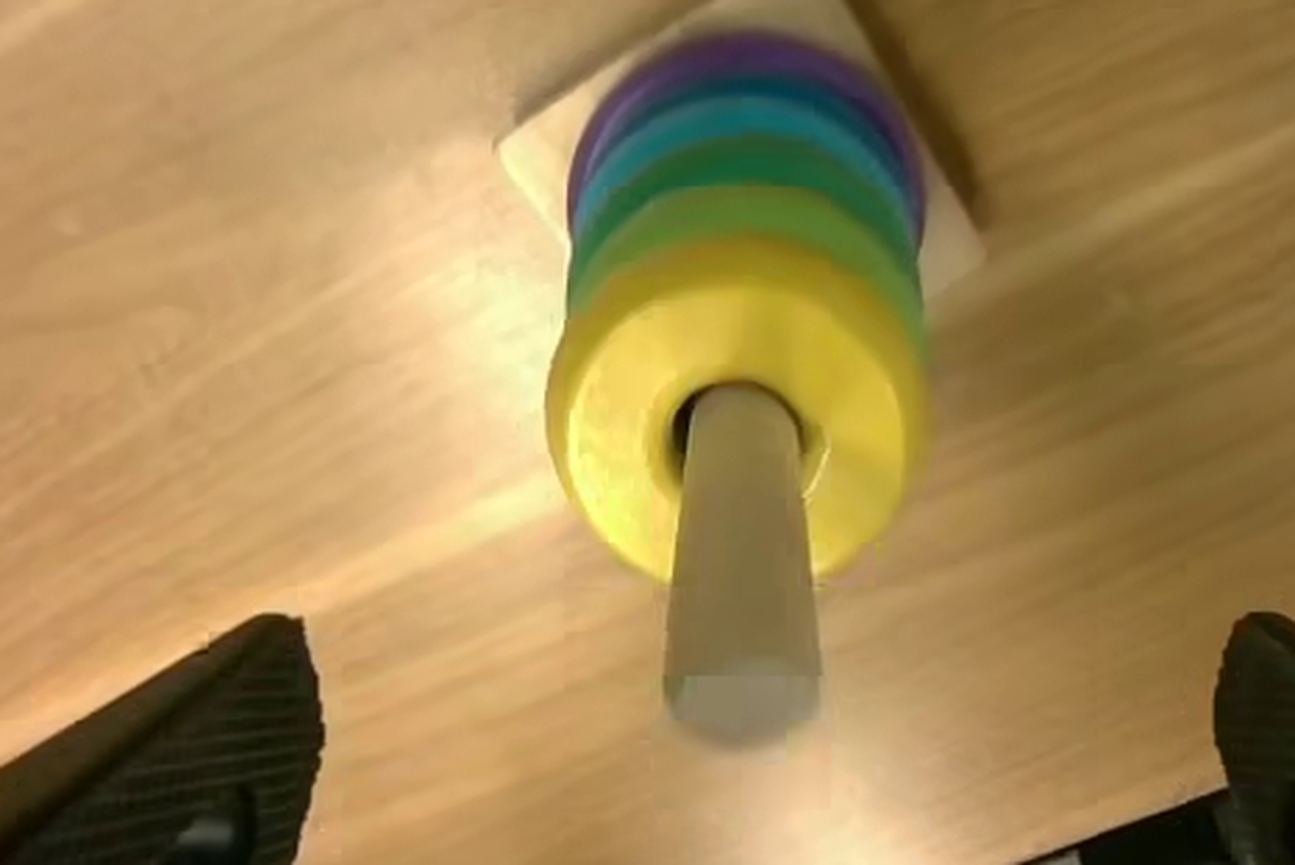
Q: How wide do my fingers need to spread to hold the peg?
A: 0.013 metres.
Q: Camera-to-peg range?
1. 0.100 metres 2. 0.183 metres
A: 1
